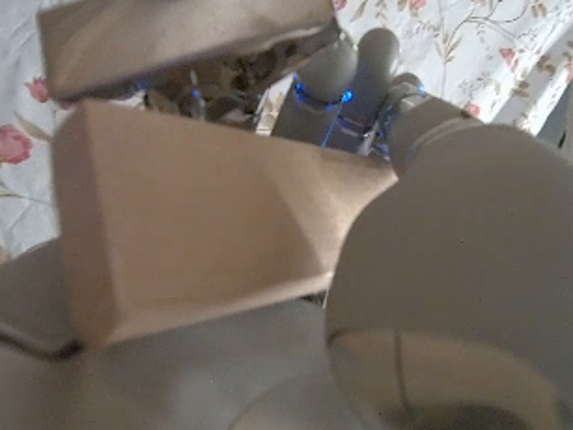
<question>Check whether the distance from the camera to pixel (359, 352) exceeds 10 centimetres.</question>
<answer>nope</answer>
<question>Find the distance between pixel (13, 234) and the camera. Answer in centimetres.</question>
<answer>37.3 centimetres</answer>
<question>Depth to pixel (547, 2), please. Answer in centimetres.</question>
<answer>71.2 centimetres</answer>
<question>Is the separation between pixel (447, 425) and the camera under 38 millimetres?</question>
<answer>nope</answer>
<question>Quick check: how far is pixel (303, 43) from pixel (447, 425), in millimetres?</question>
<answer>89 millimetres</answer>
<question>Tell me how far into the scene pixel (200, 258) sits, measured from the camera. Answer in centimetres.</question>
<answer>6.8 centimetres</answer>
